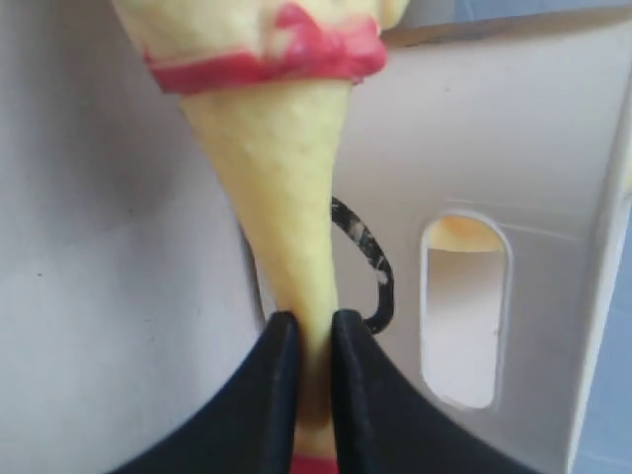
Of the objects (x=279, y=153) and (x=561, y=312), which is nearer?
(x=279, y=153)

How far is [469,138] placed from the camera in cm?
15.9

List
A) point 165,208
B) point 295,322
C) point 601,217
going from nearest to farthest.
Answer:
point 295,322 < point 601,217 < point 165,208

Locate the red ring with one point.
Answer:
(270, 68)

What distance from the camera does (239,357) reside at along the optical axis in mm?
258

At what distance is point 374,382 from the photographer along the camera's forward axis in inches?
3.25

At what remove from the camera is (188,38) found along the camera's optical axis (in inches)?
2.98

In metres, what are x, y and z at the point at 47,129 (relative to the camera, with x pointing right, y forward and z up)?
(-0.085, 0.156, 0.027)

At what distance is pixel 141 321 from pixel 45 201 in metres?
0.065

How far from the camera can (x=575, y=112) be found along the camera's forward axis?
0.460 ft

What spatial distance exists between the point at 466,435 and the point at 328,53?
6.1cm

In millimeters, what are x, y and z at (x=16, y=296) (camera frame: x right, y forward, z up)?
(-96, 158, -26)

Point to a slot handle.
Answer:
[464,306]

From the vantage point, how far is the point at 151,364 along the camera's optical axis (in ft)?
0.686

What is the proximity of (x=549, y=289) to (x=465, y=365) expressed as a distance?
0.203 ft

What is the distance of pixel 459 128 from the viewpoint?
160 millimetres

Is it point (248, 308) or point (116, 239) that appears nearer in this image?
point (116, 239)

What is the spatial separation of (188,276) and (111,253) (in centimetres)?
4.2

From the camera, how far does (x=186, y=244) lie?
0.213m
